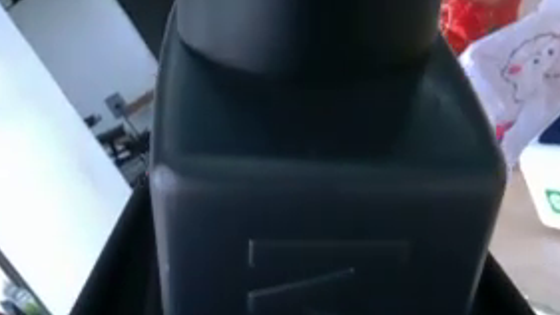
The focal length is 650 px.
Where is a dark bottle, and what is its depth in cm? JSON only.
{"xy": [331, 172], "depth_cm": 6.2}
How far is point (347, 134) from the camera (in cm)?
6.5
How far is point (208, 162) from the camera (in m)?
0.06
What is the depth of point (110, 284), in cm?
9.2
